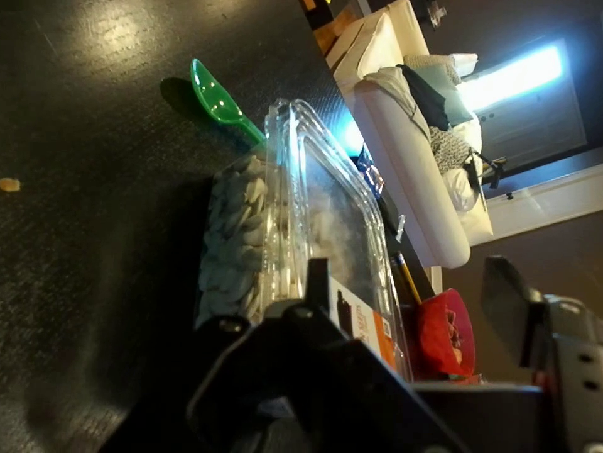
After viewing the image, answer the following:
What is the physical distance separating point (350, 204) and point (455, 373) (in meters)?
0.38

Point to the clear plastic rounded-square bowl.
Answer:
(235, 242)

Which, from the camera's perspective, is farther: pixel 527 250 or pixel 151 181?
pixel 527 250

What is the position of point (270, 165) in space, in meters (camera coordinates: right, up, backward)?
(-0.017, 0.033, -0.252)

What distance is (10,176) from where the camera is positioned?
0.593 ft

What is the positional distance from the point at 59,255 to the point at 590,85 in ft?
20.02

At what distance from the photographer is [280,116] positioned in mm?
257

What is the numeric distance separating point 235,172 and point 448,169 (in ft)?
7.29

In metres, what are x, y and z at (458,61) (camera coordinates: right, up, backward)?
(1.411, 1.479, -4.088)

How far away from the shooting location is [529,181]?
4921 millimetres

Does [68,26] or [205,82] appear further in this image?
[205,82]

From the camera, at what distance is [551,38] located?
480.2cm

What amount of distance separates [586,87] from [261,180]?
19.646 feet

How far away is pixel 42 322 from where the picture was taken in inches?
6.85

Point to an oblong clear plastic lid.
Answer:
(344,230)

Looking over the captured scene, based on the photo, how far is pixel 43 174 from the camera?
7.60 inches

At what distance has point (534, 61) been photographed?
16.280 ft

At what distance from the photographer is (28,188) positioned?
7.32 inches

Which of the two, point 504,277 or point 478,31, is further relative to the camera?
point 478,31
